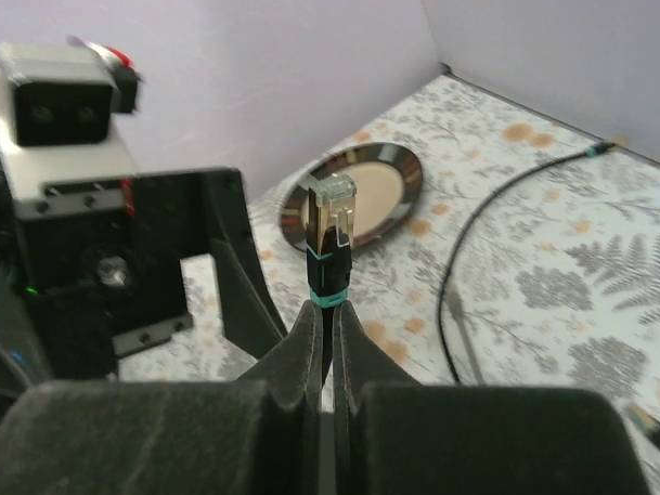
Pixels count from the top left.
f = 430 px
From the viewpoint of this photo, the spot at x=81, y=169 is 21.4 cm away.
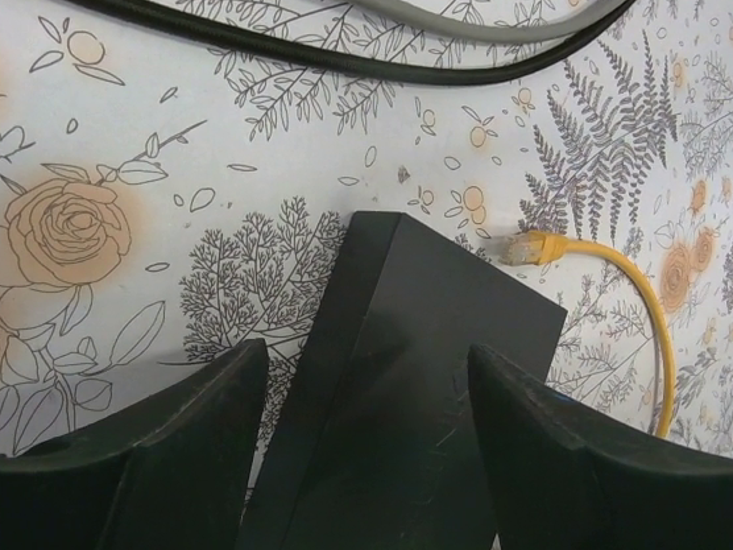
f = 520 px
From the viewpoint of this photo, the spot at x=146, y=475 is 7.1 cm away.
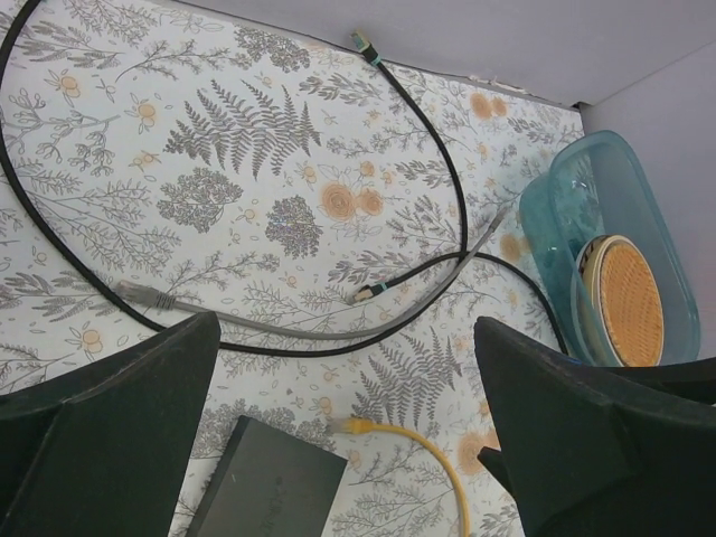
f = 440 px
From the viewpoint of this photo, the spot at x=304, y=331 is 40.7 cm away.
